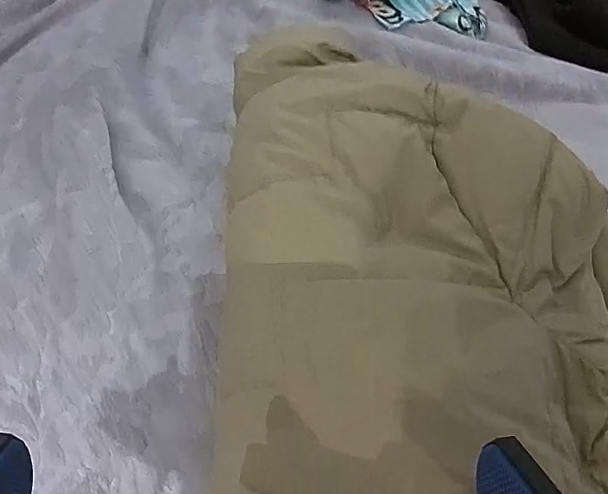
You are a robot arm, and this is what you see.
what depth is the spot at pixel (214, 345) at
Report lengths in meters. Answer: 0.368 metres
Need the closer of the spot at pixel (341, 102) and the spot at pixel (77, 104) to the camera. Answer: the spot at pixel (341, 102)
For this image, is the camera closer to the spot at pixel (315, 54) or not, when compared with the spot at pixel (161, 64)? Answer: yes
